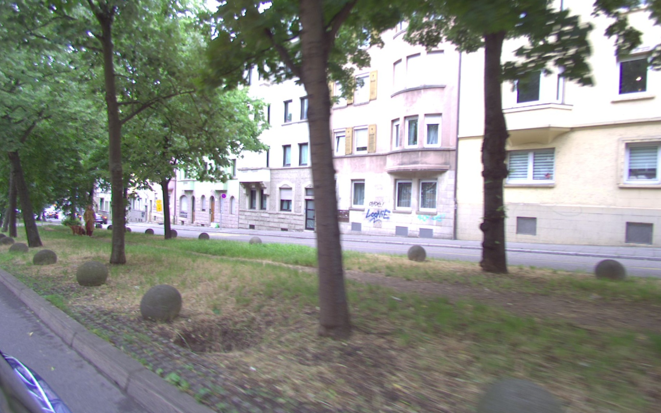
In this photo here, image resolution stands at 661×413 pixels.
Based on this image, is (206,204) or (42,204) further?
(206,204)

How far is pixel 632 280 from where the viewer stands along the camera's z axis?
6.30 meters

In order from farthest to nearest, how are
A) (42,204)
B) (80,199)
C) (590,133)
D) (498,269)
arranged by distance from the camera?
1. (80,199)
2. (42,204)
3. (590,133)
4. (498,269)

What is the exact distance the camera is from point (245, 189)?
2976 centimetres

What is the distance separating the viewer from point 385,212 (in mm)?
21043

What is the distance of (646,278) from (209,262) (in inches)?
372

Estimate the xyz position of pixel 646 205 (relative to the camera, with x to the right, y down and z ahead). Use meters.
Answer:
(11.69, -0.02, 13.61)

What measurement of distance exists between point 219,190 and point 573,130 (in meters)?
26.6

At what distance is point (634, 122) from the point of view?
1380 cm

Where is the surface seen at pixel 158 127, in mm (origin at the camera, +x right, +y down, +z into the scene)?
(-4911, -2193, 10358)

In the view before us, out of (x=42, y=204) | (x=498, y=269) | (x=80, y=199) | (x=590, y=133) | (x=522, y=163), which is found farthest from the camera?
(x=80, y=199)

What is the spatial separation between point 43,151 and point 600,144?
80.3ft

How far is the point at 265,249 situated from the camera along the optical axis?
12.2m

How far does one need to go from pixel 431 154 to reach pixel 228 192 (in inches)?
779

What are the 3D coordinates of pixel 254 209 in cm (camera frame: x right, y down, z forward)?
(-626, 27, 2994)

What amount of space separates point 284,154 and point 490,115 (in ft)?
69.9

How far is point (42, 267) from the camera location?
27.6 ft

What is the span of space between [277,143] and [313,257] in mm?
19578

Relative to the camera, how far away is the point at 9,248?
42.9 ft

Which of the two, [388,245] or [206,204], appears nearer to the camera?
[388,245]

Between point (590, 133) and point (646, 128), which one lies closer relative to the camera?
point (646, 128)

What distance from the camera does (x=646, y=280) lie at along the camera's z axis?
21.7ft

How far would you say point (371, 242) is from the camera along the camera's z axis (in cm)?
1874
